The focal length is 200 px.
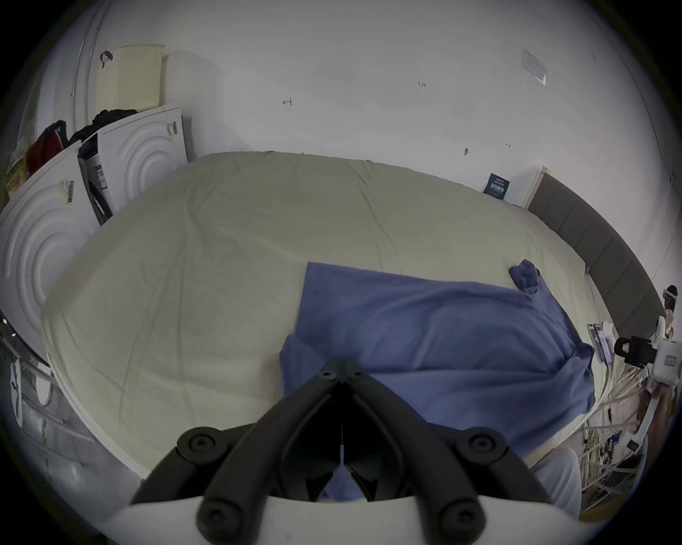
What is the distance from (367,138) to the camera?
2.848 ft

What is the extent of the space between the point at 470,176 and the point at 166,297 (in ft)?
4.534

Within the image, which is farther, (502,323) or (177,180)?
(177,180)

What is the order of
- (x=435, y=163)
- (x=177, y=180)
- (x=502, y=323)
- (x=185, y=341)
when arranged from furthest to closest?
(x=435, y=163)
(x=177, y=180)
(x=502, y=323)
(x=185, y=341)

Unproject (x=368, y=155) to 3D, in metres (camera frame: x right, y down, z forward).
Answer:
(0.139, -0.613, 0.928)

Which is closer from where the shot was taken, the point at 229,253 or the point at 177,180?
the point at 229,253

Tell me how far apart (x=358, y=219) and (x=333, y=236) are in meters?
0.090

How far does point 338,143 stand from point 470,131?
2.386 ft

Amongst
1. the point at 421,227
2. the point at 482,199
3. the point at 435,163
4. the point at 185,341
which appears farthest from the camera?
the point at 435,163

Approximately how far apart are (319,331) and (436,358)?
0.491 feet

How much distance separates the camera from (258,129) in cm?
83.4

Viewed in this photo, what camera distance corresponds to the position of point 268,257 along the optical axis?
12.37 inches

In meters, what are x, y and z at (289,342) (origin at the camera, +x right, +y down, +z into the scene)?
(-0.059, 0.079, 0.218)

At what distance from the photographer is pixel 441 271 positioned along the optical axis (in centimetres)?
34.3

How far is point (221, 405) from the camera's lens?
0.517 feet

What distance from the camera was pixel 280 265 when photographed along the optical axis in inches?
12.02

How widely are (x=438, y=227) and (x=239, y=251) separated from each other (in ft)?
1.468

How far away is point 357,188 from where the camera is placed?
0.557 metres

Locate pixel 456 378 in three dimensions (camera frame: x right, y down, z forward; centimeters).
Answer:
(13.6, 12.4, 19.4)

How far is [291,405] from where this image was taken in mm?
65

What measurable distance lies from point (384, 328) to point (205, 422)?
23.7 cm

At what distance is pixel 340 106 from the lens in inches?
29.81

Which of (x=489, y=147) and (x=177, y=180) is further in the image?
(x=489, y=147)
